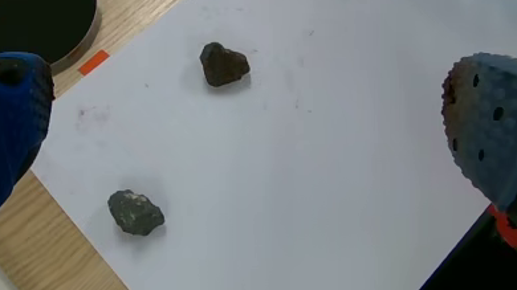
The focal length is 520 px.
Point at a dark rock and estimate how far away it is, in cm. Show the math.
Pixel: (134, 212)
Edge pixels: (115, 193), (151, 230)
Span in the image = √((151 - 115)² + (230 - 193)²) = 52 px
Real span ≈ 2.6 cm
Depth = focal length × real span / span in the image = 520 × 2.6 / 52 = 26.0 cm
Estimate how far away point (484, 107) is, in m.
0.098
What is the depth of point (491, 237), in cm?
26.6
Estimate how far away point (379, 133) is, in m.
0.293
